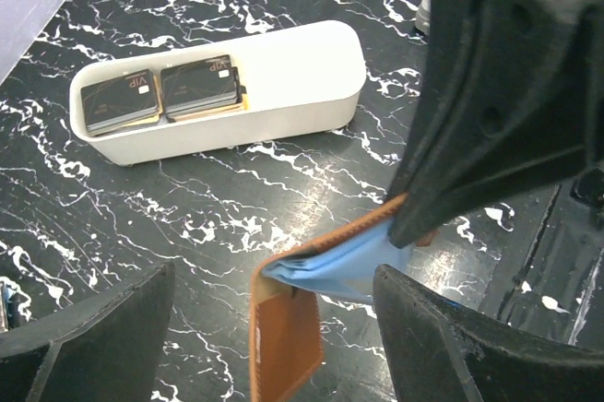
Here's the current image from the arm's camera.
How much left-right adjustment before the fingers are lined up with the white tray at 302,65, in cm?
4 right
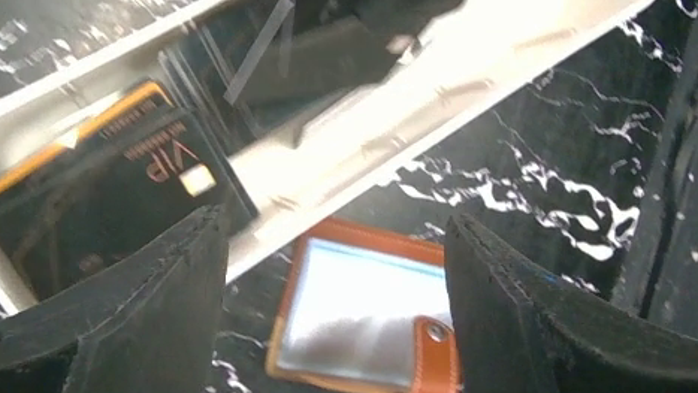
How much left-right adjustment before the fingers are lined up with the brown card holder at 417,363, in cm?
4 right
